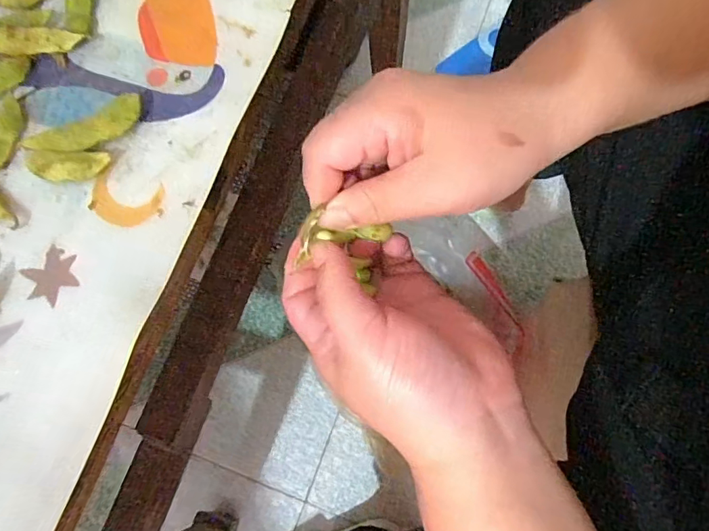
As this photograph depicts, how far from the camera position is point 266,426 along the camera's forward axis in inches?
26.35

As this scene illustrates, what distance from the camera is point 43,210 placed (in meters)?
0.195

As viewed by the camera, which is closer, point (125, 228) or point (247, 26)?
point (125, 228)

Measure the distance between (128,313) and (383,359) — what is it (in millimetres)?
99

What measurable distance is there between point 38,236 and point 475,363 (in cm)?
18.3

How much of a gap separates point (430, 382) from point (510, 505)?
0.052 meters

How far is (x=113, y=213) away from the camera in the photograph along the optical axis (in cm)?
19.3

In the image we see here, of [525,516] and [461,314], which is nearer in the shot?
[525,516]

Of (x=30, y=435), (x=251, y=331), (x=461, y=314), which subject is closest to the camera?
(x=30, y=435)

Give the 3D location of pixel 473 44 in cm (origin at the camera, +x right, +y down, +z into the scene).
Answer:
(20.0, -37.2, 80.6)

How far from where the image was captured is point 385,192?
202 mm

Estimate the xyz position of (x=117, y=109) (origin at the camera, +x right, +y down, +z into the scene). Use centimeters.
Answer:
(-9.7, -6.4, 19.6)

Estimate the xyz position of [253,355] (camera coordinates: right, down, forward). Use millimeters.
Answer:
(-146, 129, 690)

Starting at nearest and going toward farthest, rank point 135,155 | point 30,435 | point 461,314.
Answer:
1. point 30,435
2. point 135,155
3. point 461,314

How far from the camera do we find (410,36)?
2.648 ft

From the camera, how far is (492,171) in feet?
0.635

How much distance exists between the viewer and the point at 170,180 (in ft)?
0.640

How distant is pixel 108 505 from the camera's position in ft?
0.985

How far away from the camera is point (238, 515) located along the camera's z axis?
0.636 m

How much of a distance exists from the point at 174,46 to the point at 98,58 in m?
0.035

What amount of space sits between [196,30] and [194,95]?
0.035m

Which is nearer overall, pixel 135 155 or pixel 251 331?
pixel 135 155

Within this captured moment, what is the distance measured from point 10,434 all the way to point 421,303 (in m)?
0.171
